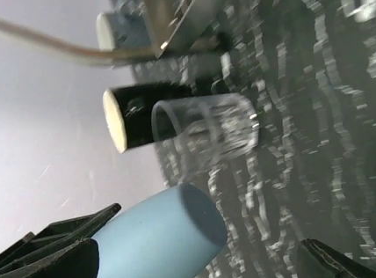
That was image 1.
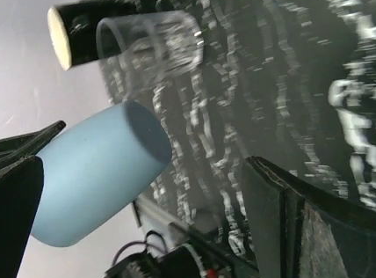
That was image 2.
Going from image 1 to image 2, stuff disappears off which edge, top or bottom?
top

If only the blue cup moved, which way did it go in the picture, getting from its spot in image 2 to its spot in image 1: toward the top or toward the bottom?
toward the bottom

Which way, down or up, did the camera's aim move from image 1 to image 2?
down

